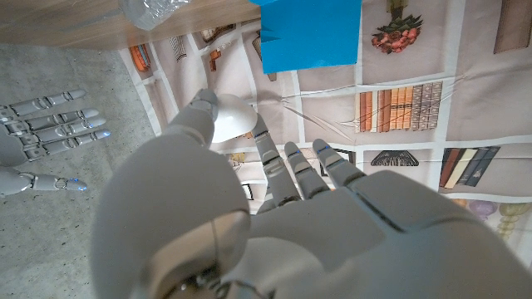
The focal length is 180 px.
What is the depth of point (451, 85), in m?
0.425
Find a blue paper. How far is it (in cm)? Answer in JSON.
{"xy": [311, 27], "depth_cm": 39.0}
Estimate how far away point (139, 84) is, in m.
0.803
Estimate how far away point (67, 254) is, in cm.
65.8
